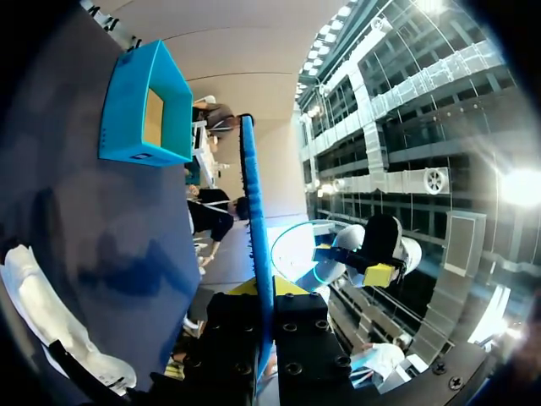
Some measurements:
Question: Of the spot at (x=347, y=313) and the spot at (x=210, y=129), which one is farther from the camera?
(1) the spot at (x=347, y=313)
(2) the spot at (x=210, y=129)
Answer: (1) the spot at (x=347, y=313)

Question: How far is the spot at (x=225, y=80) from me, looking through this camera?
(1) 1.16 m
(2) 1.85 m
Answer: (2) 1.85 m

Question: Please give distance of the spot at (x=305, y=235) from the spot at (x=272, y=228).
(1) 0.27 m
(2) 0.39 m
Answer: (2) 0.39 m

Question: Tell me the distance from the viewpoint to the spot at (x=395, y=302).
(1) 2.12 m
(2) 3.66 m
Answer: (2) 3.66 m

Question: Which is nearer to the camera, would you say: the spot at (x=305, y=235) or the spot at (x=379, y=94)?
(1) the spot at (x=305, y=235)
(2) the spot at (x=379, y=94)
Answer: (1) the spot at (x=305, y=235)

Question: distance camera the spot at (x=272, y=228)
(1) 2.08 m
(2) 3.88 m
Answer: (1) 2.08 m

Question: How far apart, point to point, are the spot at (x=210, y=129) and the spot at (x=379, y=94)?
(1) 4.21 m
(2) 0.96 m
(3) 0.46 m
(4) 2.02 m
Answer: (1) 4.21 m

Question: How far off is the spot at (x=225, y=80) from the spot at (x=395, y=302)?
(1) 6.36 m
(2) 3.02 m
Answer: (1) 6.36 m

